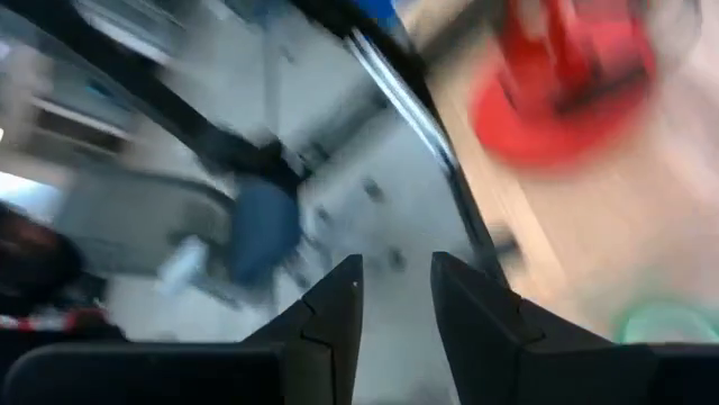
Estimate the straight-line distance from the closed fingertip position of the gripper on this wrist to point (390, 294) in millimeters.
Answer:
1470

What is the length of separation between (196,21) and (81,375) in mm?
5600

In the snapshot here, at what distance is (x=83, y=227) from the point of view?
4.027ft

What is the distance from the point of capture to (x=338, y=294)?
76 millimetres

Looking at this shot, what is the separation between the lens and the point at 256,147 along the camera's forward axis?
521 millimetres

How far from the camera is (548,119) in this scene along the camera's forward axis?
293 mm

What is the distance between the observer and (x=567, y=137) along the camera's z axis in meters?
0.282

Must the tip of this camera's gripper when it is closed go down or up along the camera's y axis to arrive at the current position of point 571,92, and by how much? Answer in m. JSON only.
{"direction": "up", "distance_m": 0.102}

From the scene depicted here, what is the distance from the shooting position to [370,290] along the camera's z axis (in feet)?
5.286

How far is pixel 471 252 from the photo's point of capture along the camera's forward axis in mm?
337

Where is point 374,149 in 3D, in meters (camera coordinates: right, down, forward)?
(0.071, -0.290, 1.894)

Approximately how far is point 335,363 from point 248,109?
346.1cm

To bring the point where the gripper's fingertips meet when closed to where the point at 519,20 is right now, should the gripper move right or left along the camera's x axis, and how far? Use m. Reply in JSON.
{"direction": "right", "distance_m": 0.098}

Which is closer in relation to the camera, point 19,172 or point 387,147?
point 387,147

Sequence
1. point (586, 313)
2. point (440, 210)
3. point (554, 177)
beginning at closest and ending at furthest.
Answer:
point (586, 313) → point (554, 177) → point (440, 210)

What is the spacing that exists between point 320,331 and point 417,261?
1.456m

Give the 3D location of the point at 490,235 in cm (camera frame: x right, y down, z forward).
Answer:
(11.7, 2.8, 32.9)

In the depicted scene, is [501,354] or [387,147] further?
[387,147]

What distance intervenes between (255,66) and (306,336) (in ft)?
12.292

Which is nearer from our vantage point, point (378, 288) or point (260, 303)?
point (260, 303)

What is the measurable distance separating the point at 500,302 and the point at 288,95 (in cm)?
291.8

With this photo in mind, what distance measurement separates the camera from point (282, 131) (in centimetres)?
267.3

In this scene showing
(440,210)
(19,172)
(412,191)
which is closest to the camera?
(440,210)

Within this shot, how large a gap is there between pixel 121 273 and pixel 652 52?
1.463 m

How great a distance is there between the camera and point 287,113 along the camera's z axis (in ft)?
8.909

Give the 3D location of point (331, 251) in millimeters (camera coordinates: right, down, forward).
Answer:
(-147, 234, 1835)

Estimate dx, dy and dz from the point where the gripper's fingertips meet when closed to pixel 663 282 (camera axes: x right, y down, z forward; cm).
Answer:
(18.6, 3.2, 12.5)
